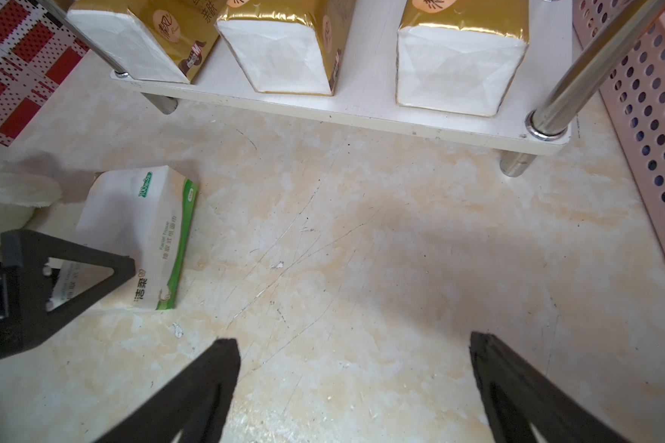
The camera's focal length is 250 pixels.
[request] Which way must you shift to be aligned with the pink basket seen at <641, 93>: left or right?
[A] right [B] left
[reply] [A] right
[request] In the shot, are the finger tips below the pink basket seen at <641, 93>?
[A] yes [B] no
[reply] [A] yes
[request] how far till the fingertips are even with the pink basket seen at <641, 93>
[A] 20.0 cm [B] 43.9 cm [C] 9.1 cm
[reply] [A] 20.0 cm
